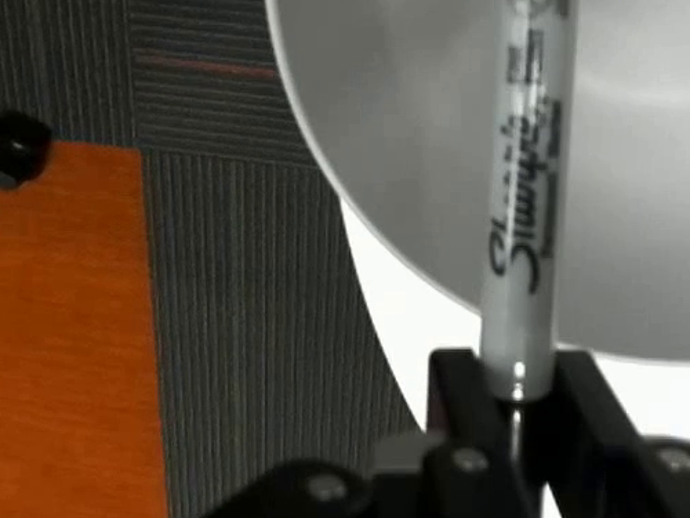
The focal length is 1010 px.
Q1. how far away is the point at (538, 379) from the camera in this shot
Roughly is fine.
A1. about 157mm

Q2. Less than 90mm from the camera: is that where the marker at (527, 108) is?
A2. no

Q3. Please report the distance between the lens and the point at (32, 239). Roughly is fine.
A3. about 1231mm

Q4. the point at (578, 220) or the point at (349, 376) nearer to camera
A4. the point at (578, 220)

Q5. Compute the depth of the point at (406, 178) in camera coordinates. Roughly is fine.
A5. about 242mm

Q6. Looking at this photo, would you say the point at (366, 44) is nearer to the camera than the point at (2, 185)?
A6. yes

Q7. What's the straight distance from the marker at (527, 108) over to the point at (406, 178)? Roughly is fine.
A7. about 91mm

